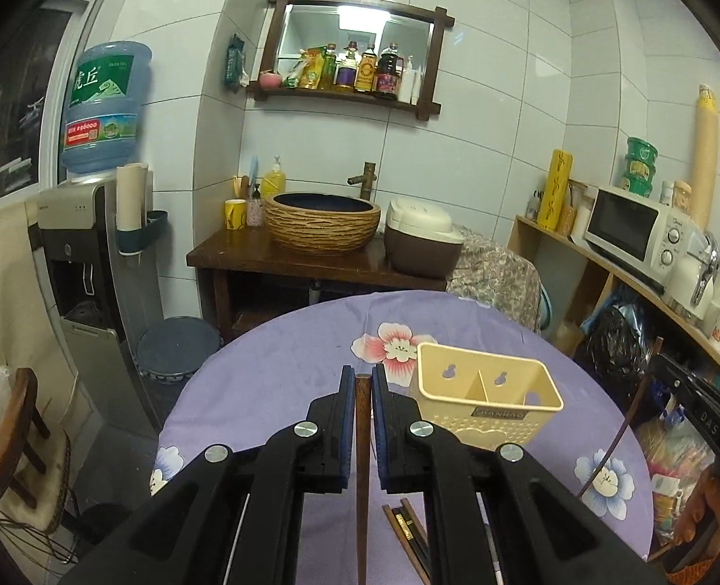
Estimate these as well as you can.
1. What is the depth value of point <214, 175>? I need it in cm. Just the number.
85.7
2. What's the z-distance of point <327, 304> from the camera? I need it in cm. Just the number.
58.3
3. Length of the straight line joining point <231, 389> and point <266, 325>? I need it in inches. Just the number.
6.5
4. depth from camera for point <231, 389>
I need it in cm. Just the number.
35.8
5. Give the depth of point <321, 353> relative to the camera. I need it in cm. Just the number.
45.8
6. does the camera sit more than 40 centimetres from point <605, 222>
Yes
